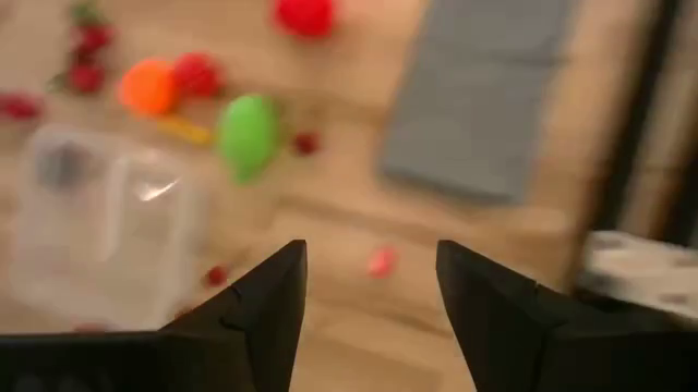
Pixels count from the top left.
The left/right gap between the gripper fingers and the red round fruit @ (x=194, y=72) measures 15 cm left.
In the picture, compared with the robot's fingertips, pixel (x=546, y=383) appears lower.
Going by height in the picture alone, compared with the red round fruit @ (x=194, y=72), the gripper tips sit lower.
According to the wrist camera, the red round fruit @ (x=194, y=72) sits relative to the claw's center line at 5 cm up.
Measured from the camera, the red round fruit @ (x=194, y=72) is 32 cm away.
